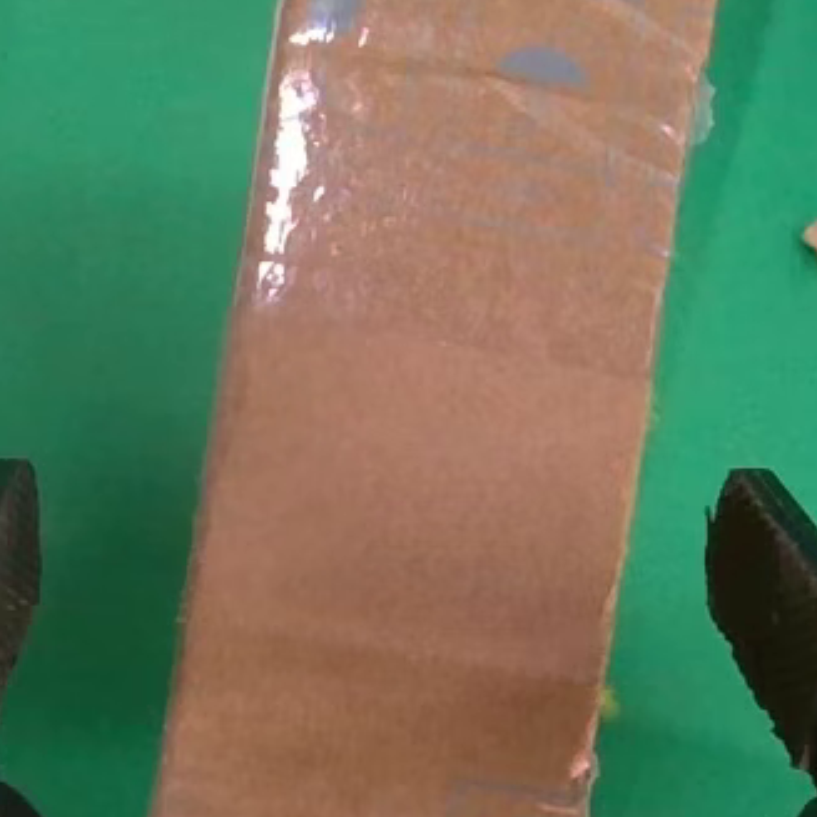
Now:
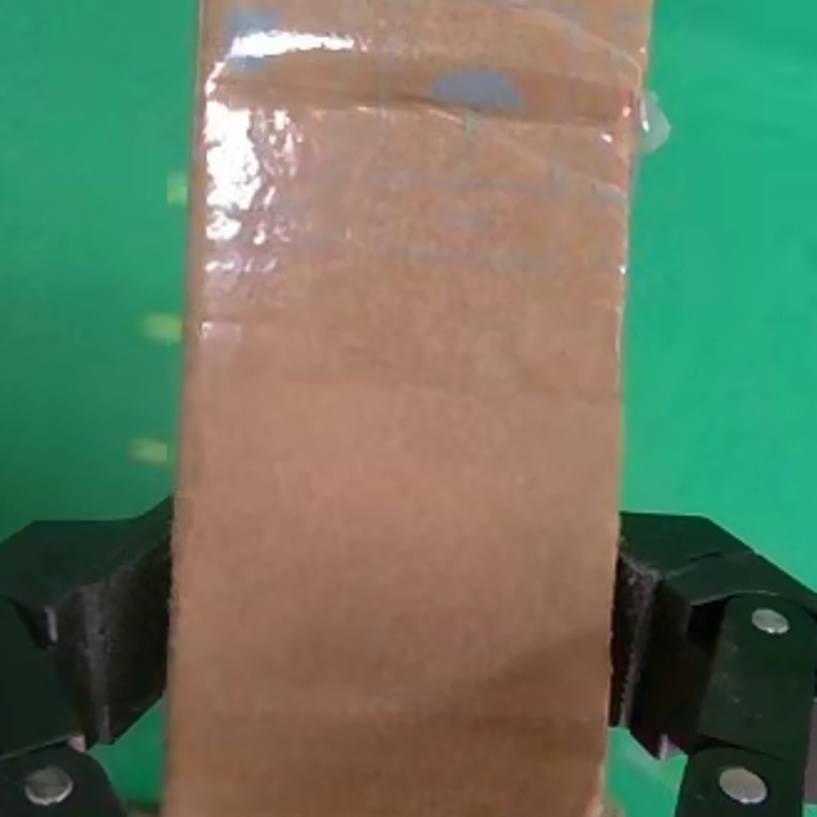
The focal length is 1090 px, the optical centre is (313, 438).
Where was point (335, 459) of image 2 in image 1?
moved
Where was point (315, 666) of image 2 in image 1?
moved
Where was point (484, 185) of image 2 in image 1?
moved
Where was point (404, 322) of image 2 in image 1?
moved
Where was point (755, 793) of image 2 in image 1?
on the gripper
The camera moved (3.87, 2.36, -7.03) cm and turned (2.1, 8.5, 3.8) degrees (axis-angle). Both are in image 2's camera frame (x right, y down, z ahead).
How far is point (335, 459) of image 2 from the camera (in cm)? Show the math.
In image 1: it moved, so can't triangulate
Estimated depth: about 12.2 cm
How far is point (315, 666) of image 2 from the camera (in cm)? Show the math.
In image 1: it moved, so can't triangulate
Estimated depth: about 12.4 cm
